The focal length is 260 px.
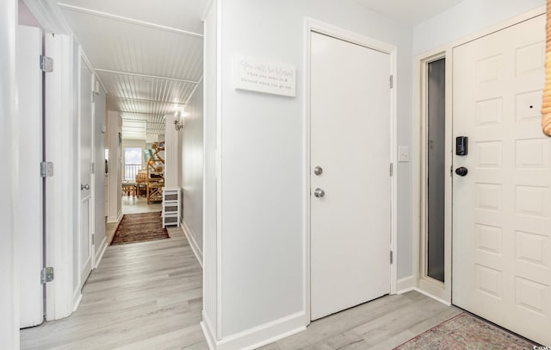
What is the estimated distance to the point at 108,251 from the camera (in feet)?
11.1

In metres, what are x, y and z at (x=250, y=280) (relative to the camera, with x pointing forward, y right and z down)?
(1.62, -0.16, 0.66)

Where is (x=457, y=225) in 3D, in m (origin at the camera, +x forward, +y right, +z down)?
(2.03, 1.43, 0.39)

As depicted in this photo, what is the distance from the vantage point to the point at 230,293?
1.57 m

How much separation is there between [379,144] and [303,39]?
1026mm

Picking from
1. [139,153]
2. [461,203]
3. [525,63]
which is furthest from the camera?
[139,153]

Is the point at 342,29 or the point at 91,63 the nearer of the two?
the point at 342,29

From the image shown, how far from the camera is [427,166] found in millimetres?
2311

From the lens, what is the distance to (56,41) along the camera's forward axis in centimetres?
191

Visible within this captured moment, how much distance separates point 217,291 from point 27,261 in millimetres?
1397

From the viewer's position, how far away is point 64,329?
1784 millimetres

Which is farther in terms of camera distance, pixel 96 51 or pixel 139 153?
pixel 139 153

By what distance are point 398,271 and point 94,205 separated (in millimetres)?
3107

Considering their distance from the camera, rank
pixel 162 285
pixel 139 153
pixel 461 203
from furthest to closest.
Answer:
pixel 139 153
pixel 162 285
pixel 461 203

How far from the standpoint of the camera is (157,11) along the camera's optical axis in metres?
1.87

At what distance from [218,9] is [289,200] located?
1239mm

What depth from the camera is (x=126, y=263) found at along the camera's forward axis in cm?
298

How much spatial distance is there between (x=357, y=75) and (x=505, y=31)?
97 cm

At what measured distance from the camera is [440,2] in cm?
197

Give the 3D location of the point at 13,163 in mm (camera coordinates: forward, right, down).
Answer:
(1035, -1047, -46)

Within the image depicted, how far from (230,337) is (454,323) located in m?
1.55

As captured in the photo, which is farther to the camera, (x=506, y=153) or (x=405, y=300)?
(x=405, y=300)

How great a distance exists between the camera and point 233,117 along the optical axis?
1565 mm
